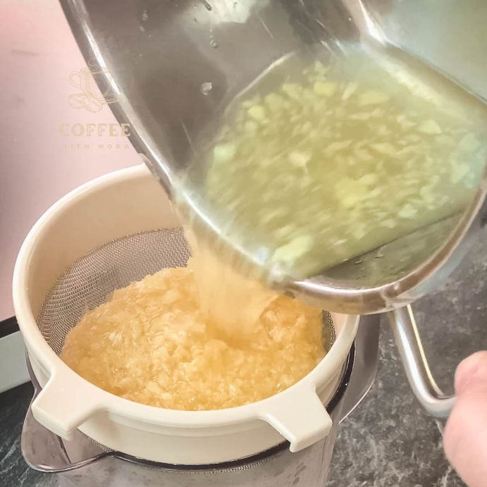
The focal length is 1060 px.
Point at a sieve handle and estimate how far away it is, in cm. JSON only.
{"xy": [63, 404], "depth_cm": 35.6}
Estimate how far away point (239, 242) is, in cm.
39.4
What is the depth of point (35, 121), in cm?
51.9
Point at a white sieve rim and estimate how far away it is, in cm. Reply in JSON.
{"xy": [94, 400], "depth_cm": 35.8}
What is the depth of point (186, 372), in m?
0.415
